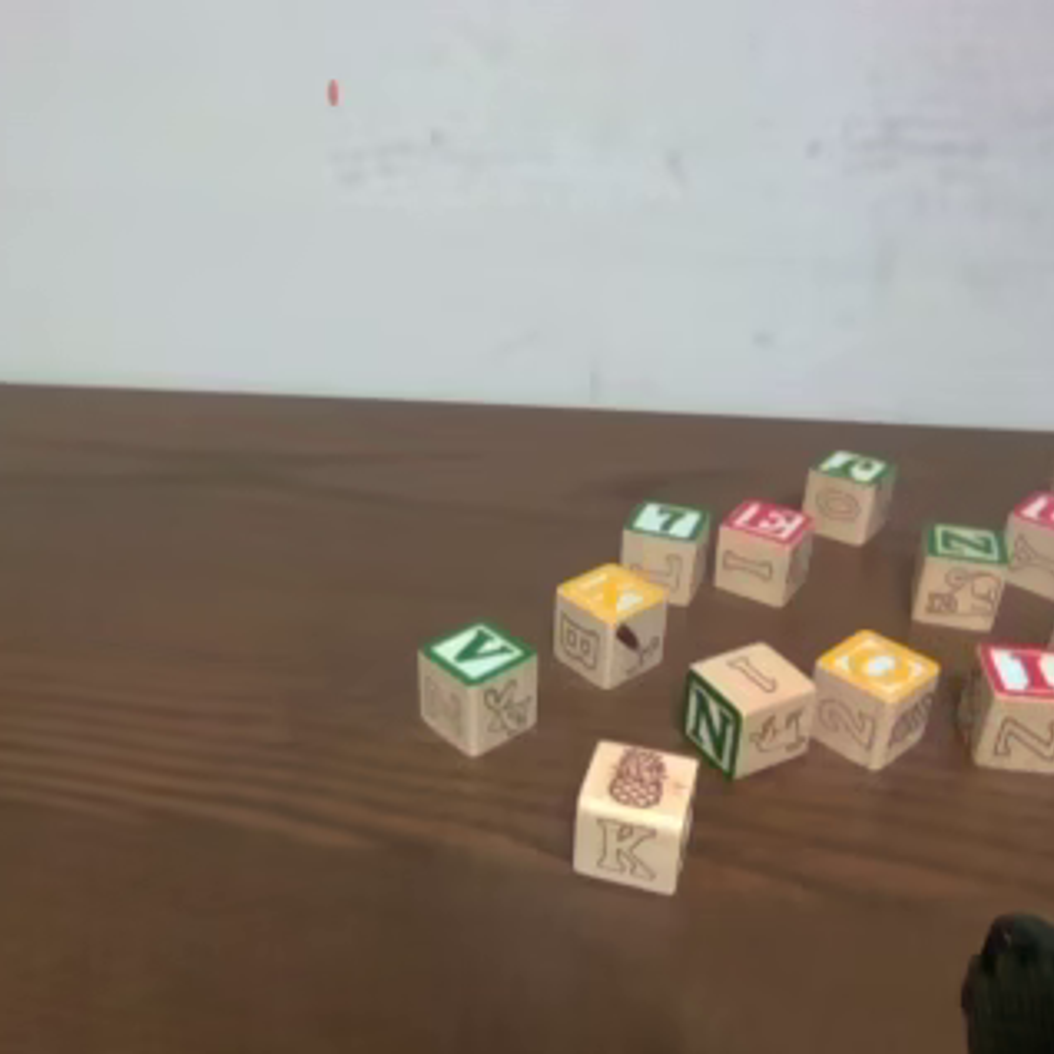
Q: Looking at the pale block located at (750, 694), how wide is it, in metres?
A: Best guess: 0.045 m.
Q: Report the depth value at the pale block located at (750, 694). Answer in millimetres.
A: It's 342 mm away.
